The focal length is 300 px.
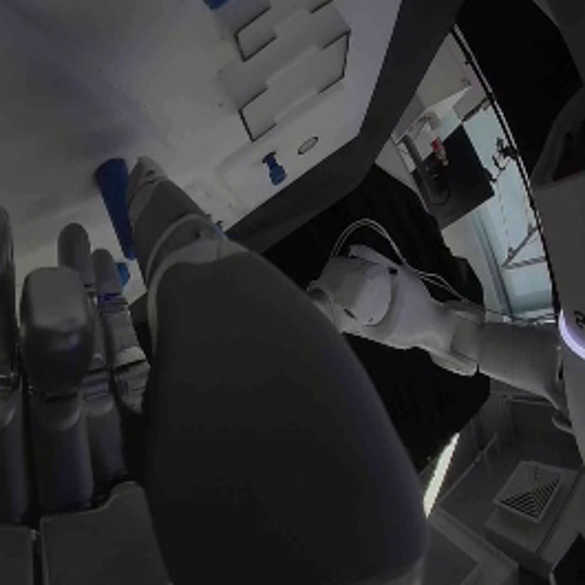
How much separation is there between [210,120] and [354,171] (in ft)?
1.49

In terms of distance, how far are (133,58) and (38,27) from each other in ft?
0.14

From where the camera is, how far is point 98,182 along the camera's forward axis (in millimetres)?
109

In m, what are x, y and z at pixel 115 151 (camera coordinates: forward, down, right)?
(0.107, -0.051, -0.073)

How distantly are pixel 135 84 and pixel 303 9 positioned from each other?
0.245ft

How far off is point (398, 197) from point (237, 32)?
66.53 inches

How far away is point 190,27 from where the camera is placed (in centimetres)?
9.4

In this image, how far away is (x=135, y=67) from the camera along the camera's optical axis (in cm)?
9.1

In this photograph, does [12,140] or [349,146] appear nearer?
[12,140]

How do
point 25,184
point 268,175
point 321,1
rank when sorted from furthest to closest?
1. point 268,175
2. point 321,1
3. point 25,184

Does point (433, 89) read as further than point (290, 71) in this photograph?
Yes

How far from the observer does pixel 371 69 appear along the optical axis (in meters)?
0.22

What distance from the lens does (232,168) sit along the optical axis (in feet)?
0.73

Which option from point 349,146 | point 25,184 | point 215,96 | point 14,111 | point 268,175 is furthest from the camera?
point 349,146

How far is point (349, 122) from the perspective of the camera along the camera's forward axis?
300 millimetres

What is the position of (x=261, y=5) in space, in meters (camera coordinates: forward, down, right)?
(0.094, -0.085, -0.005)

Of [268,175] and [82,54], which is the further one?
[268,175]

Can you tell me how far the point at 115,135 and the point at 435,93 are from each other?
5.974ft

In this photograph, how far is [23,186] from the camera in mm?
78

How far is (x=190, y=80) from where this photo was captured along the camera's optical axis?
118 millimetres

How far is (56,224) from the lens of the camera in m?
0.11

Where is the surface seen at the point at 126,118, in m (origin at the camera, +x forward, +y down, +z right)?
(0.097, -0.057, -0.061)
